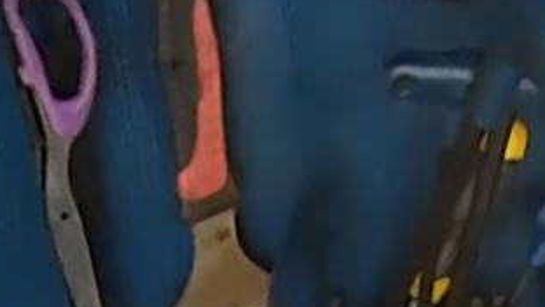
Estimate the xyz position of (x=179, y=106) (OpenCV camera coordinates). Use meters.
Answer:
(-0.045, -0.023, 0.547)

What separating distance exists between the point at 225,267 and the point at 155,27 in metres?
0.134

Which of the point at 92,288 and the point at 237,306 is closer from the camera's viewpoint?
the point at 92,288

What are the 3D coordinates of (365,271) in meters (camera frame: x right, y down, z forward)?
(0.053, 0.068, 0.636)

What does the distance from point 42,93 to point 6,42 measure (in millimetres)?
27

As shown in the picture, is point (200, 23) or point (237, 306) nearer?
point (200, 23)

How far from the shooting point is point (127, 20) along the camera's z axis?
525 millimetres

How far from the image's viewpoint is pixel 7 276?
1.767ft

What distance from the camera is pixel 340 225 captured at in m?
0.638

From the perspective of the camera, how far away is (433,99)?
0.514 metres

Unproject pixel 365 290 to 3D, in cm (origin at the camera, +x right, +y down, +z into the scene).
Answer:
(5.4, 7.9, 63.8)

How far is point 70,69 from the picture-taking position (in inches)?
20.14

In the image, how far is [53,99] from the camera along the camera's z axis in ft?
1.642

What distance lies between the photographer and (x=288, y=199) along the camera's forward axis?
61.2 centimetres

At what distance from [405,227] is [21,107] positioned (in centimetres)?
23.4

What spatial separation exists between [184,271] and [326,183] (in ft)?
0.328

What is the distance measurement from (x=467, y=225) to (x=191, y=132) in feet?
0.525

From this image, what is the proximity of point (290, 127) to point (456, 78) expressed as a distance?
12.3cm

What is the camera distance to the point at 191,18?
0.535m

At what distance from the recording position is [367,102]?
60.6cm
